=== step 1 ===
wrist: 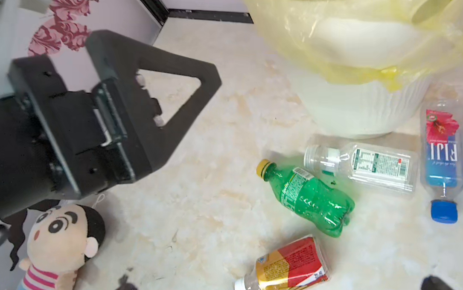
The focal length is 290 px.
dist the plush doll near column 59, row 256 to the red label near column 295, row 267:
395 mm.
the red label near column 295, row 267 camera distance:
377 mm.
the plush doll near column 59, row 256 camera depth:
536 mm.
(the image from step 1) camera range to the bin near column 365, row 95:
322 mm.
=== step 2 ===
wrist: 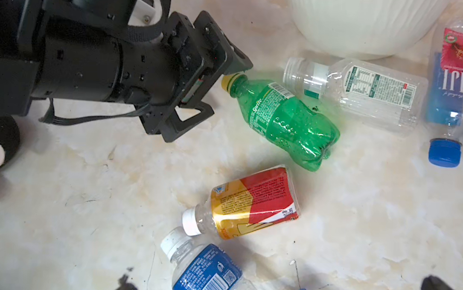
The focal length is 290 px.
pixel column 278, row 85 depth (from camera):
336 mm.
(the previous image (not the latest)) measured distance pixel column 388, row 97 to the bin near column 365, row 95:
34 mm.
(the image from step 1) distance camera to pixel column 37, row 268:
552 mm.
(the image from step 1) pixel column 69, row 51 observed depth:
689 mm.
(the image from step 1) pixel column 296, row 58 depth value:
258 mm.
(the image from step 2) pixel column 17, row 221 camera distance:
464 mm.
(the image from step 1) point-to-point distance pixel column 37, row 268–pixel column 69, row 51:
408 mm.
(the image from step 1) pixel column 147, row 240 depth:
564 mm.
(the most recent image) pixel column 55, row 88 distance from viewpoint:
211 mm.
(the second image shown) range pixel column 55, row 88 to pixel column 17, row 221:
338 mm.
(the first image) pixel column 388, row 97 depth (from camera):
327 mm.
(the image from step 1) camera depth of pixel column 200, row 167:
572 mm.
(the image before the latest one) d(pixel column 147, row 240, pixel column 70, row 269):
126 mm.
